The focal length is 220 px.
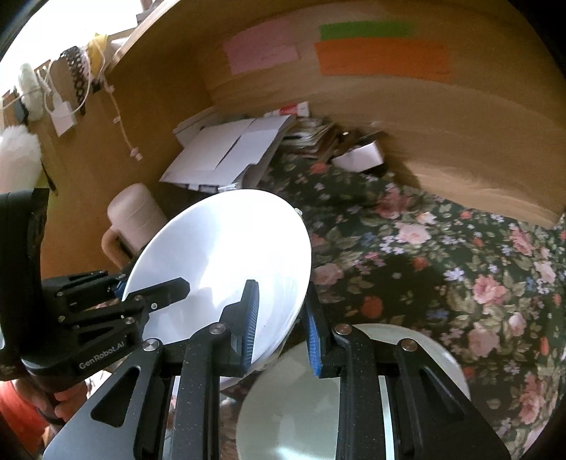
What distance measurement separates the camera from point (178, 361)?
6.4 cm

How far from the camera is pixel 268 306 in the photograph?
0.15 m

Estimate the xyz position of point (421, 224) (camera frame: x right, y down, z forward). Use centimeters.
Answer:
(21.7, -1.4, 27.6)

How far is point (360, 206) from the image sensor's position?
31.1cm

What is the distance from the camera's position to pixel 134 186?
284 millimetres

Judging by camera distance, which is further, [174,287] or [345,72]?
[345,72]

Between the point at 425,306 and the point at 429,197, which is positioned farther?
the point at 429,197

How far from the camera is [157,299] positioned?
0.14m

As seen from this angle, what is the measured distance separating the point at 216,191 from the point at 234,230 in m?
0.12

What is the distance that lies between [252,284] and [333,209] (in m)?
0.26

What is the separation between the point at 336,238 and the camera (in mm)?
296

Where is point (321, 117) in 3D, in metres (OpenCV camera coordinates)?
(0.078, -0.204, 0.337)

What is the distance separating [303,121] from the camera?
0.32 m

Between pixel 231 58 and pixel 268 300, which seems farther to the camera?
pixel 231 58

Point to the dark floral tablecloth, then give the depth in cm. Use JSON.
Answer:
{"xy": [442, 265], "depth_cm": 21.7}

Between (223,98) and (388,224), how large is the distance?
41.0cm

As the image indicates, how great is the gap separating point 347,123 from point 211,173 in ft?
0.78

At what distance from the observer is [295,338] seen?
20.8 cm
